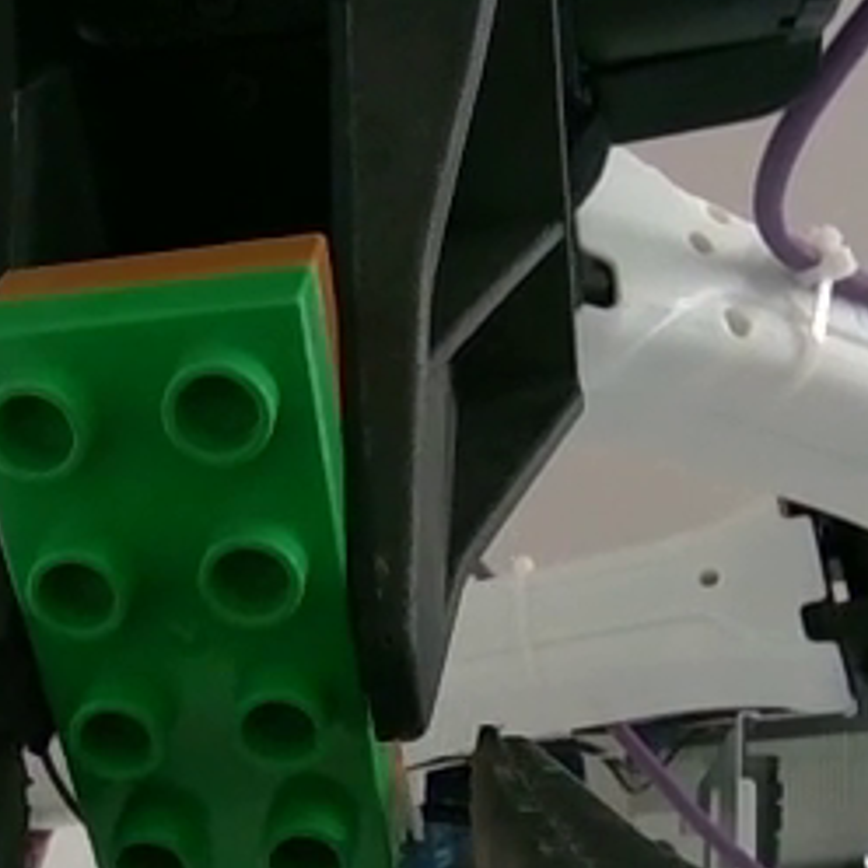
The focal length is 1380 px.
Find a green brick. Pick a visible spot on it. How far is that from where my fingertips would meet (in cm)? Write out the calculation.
Where the fingertips would meet: pixel (241, 760), depth ≈ 14.9 cm
Green brick: pixel (145, 404), depth ≈ 11.7 cm
Ahead = object depth - fingertip depth = 11.7 - 14.9 = -3.2 cm
Right of the fingertips ≈ -0.7 cm
Down from the fingertips ≈ -3.4 cm
Straight-line distance = √(ahead² + right² + down²) = √((-3.2)² + (-0.7)² + (-3.4)²) = 4.7 cm
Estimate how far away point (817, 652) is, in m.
0.45
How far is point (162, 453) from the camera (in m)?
0.12
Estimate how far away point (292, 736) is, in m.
0.13
